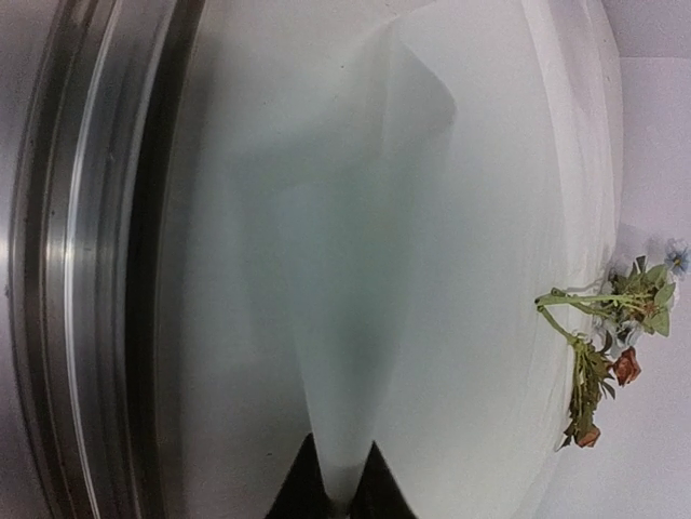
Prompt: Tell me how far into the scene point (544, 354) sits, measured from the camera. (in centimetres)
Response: Estimated at 26 centimetres.

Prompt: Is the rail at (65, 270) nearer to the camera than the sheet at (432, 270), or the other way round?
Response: The rail is nearer the lens.

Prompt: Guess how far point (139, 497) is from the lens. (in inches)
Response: Close to 3 inches.

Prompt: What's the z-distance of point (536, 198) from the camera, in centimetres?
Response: The depth is 19 centimetres.

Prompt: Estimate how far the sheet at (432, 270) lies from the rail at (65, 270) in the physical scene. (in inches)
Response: About 4 inches apart.

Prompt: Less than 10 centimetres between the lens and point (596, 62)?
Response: no

